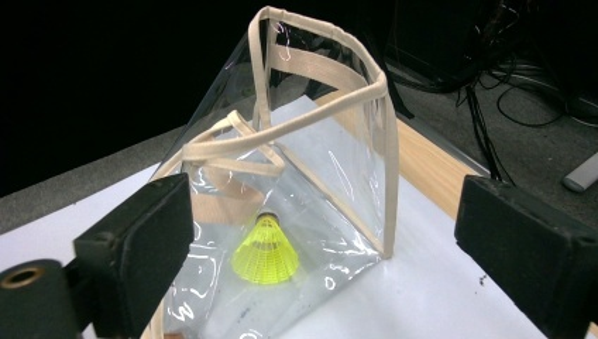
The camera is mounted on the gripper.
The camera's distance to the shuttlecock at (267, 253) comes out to 1.0 feet.
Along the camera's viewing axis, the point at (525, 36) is 4.8 feet out.
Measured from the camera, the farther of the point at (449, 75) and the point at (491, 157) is the point at (449, 75).
